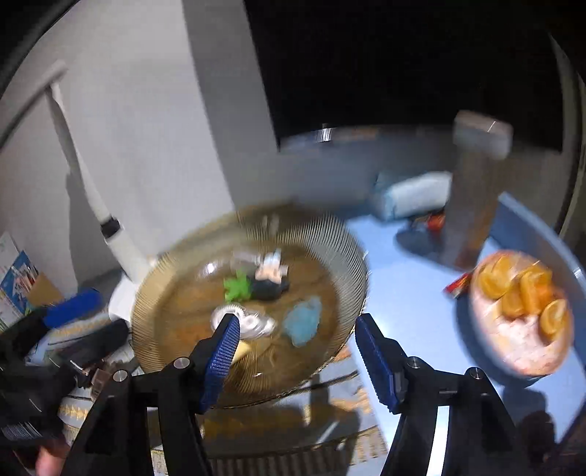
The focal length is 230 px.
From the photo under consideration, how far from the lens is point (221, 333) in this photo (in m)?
0.10

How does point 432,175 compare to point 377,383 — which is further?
point 432,175

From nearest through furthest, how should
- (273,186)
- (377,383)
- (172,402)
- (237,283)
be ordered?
(172,402)
(377,383)
(237,283)
(273,186)

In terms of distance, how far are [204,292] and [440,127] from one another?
1.330 ft

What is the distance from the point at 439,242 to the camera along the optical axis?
10.48 inches

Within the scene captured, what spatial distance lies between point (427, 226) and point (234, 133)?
0.34 m

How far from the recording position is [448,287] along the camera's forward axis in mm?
233

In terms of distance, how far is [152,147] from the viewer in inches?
10.83

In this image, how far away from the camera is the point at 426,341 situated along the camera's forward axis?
0.20 metres

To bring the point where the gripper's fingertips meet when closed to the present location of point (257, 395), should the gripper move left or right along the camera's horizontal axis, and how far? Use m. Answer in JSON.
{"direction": "left", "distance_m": 0.039}

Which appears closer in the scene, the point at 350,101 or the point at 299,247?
the point at 350,101

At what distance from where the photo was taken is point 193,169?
1.045 ft

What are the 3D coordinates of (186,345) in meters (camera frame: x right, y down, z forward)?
(-0.127, 0.100, 0.228)

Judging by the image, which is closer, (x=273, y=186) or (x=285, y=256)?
(x=285, y=256)

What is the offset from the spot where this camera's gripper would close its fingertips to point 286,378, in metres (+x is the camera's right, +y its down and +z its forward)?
(-0.010, 0.082, 0.073)

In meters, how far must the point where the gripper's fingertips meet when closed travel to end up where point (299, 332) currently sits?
0.12

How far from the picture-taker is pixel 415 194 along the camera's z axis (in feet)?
1.03

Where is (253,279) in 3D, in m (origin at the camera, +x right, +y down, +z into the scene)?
(-0.051, 0.024, 0.266)

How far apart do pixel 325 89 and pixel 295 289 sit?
24.3cm

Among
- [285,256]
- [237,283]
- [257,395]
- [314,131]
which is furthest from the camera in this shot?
[285,256]

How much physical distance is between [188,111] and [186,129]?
2.9 cm

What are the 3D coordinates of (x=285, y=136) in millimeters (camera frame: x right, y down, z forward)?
(-11, -137, 224)

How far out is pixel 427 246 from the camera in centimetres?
29.8

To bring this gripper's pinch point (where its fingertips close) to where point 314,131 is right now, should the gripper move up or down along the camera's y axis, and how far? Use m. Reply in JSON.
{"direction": "up", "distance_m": 0.179}

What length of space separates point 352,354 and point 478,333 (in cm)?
14.2

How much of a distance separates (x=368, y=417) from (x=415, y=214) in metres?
0.32

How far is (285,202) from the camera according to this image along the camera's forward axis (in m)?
0.39
